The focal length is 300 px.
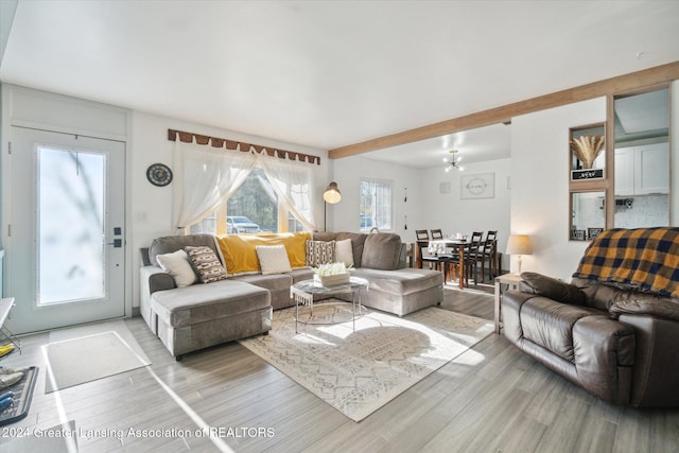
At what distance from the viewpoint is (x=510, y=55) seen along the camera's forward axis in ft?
8.32

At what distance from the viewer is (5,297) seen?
9.93ft

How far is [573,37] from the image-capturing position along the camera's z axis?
2.29 meters

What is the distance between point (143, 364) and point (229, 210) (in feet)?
8.37

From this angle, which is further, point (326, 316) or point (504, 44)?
point (326, 316)

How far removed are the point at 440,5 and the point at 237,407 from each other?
9.55 feet

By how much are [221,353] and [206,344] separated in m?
0.16

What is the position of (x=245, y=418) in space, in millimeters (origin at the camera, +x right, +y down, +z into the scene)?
(-574, 1175, 1833)

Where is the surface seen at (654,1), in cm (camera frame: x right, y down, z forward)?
(202, -145, 193)

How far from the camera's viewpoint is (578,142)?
3227 mm

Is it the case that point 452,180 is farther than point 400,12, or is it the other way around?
point 452,180

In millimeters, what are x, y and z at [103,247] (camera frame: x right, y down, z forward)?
(-2836, 255, 3600)

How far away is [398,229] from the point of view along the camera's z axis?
25.3 feet

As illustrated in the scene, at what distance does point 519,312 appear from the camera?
2510mm

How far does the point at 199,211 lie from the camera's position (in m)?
4.26

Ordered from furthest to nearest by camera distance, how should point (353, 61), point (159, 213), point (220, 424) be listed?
point (159, 213)
point (353, 61)
point (220, 424)

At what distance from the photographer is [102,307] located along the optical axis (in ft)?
11.8

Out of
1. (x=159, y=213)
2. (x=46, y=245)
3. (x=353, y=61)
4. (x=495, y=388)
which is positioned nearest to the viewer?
(x=495, y=388)

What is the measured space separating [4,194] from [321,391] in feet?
12.1

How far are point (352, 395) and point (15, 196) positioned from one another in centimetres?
387

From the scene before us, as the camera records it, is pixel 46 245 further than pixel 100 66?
Yes

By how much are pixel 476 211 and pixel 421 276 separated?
13.7ft

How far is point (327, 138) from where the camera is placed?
17.0ft
